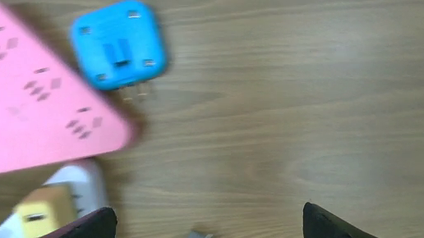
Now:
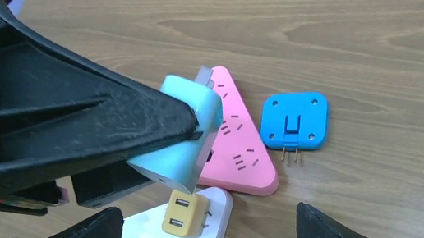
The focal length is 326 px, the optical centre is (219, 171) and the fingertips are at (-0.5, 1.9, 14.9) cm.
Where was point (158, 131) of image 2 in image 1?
out of view
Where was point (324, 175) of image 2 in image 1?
[181, 100]
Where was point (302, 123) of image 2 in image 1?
[130, 48]
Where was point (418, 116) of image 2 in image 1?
out of view
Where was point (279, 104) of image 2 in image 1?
[91, 30]
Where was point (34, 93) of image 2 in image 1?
out of view
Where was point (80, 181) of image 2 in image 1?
out of view
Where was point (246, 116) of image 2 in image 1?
[55, 64]
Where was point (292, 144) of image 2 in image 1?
[129, 79]
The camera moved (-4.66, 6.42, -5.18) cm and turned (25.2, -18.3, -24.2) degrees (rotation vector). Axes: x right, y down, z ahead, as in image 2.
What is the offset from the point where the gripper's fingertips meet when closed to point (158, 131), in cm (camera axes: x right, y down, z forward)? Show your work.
Same point in image 1: out of view, so can't triangulate
Estimated depth ≈ 12.6 cm
Right of the camera = (x - centre x) · depth / focal length = (158 - 219) · 12.6 / 326 = -2.4 cm
Down from the camera = (y - centre y) · depth / focal length = (131 - 171) · 12.6 / 326 = -1.5 cm
From the fingertips = (right, down, depth) - fingertips = (-2.4, -1.5, 12.6) - (-0.5, 1.9, 14.9) = (-1.9, -3.4, -2.3) cm
Between the fingers? no
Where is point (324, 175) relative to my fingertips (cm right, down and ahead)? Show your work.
Same point in image 1: (181, 100)
Lens distortion: small
Corrected for the turn = (181, 100) rotated by (-25.2, 18.3, 24.2) degrees = (287, 256)
Disparity in y = 256 - 175 = 81 px
Pixels from centre = 256 - 171 = 85 px
Depth = (focal length · move down - pixels from centre · move ahead) / disparity = (326 · 6.42 - 85 · (-5.18)) / 81 = (2092.92 - (-440.3)) / 81 = 2533.22 / 81 = 31.3 cm
Right of the camera = (x - centre x) · depth / focal length = (324 - 219) · 31.3 / 326 = 10.1 cm
Down from the camera = (y - centre y) · depth / focal length = (175 - 171) · 31.3 / 326 = 0.4 cm
From the fingertips = (right, down, depth) - fingertips = (10.1, 0.4, 31.3) - (-0.5, 1.9, 14.9) = (10.6, -1.5, 16.4) cm
Between the fingers? no
